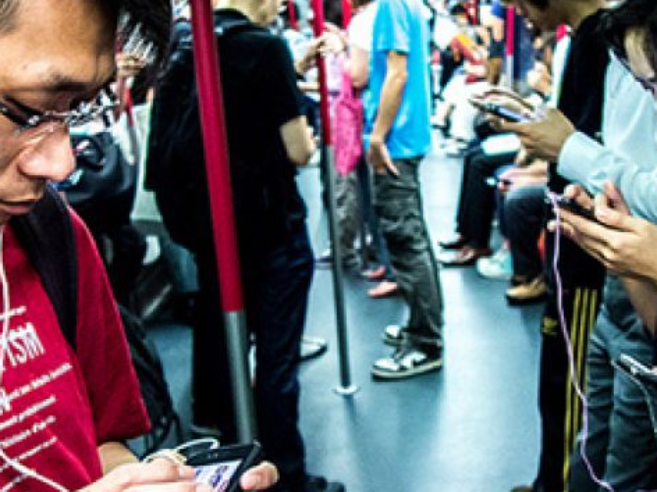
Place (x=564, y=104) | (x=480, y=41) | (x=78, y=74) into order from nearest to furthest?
(x=78, y=74)
(x=564, y=104)
(x=480, y=41)

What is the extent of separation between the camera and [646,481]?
2003 mm

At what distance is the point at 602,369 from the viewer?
7.21ft

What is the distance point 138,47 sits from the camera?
106 cm

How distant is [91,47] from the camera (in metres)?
0.95

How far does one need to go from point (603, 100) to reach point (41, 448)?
5.83 feet

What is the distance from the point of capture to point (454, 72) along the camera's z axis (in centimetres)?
996

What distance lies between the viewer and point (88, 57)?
3.13 feet

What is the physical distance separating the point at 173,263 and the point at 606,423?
2.81 m

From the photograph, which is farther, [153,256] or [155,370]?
[153,256]

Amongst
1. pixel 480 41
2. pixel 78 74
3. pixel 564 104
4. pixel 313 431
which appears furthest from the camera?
pixel 480 41

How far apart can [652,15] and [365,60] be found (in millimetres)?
2865

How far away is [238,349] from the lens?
1.69 meters

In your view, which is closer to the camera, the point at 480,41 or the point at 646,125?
the point at 646,125

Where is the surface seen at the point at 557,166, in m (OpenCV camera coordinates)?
(0.62, -0.22, 2.25)

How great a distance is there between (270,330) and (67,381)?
1.88m

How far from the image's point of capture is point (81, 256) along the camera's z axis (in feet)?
3.99

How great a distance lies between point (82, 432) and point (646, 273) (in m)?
1.01

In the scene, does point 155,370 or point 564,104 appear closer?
point 564,104

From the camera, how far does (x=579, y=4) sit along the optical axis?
97.7 inches

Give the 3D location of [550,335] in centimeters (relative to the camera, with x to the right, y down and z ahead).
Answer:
(64, 26, 241)

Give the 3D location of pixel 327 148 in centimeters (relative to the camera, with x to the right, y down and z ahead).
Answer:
(0, -40, 341)

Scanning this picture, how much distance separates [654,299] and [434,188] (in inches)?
236
